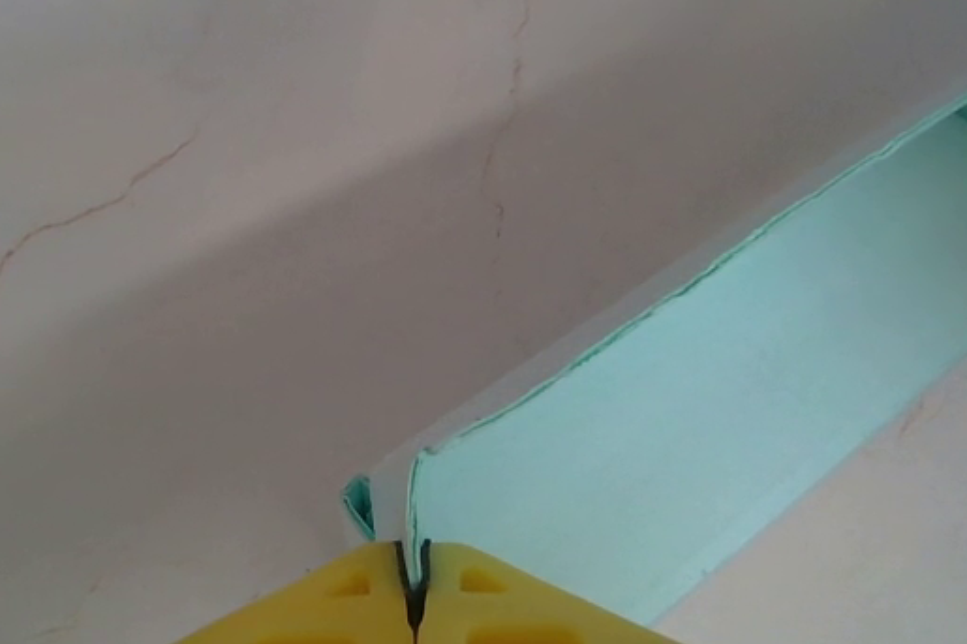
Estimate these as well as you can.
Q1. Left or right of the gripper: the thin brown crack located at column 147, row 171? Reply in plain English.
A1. Left for the thin brown crack located at column 147, row 171.

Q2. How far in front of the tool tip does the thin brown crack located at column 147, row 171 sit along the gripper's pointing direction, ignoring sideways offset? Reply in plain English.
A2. Close to 170 millimeters.

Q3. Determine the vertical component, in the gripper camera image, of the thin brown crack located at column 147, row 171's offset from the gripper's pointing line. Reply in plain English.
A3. Shift 8 millimeters up to line up.

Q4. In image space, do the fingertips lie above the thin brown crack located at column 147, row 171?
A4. No.

